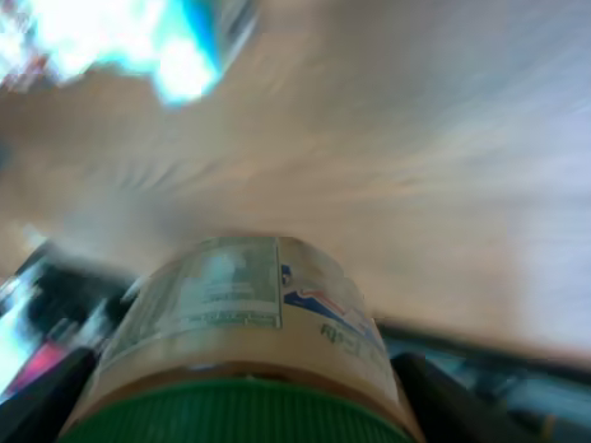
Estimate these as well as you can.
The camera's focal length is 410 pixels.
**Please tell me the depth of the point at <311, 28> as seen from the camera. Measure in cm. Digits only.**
17.9

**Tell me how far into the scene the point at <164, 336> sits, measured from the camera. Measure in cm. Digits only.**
7.0

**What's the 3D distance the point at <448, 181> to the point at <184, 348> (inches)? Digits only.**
7.3

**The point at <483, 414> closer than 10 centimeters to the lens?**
yes

